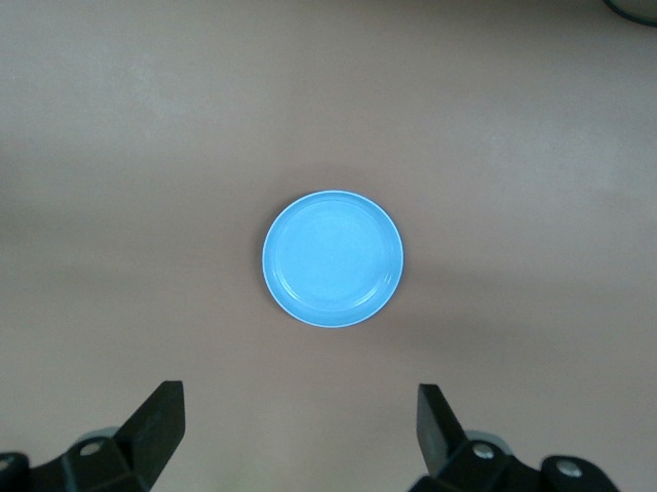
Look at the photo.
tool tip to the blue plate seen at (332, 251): 410 mm
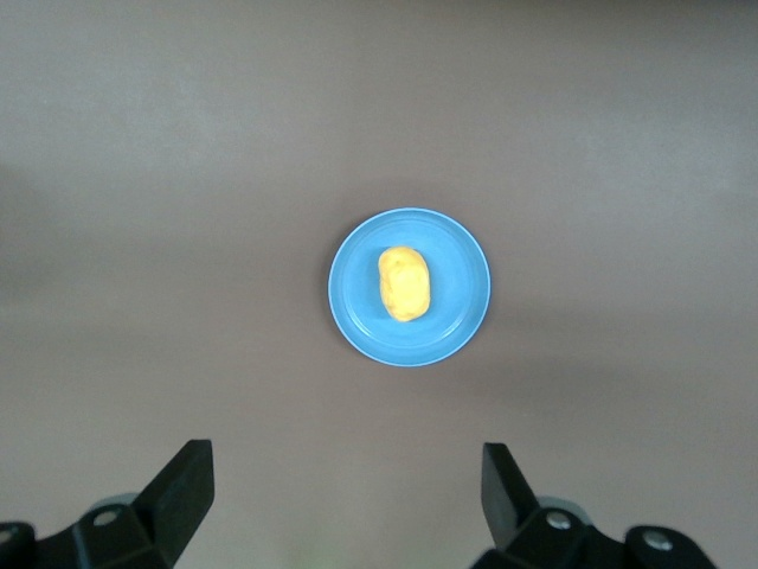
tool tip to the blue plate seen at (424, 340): 430 mm
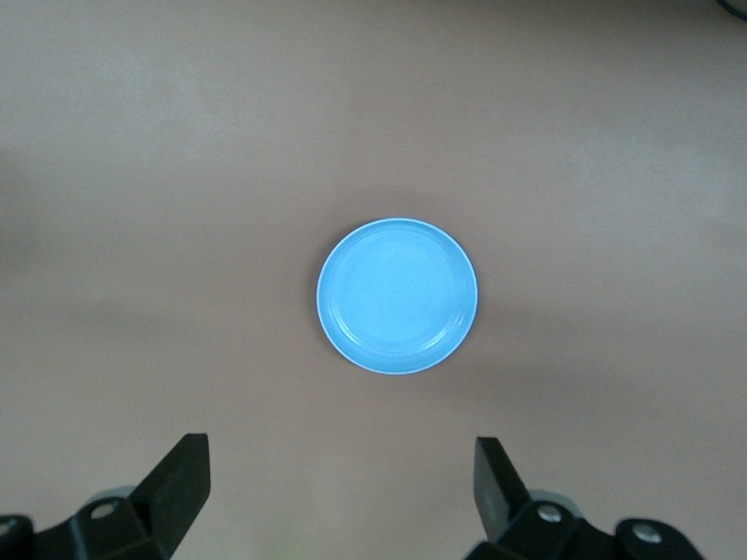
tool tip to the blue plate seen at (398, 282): 410 mm
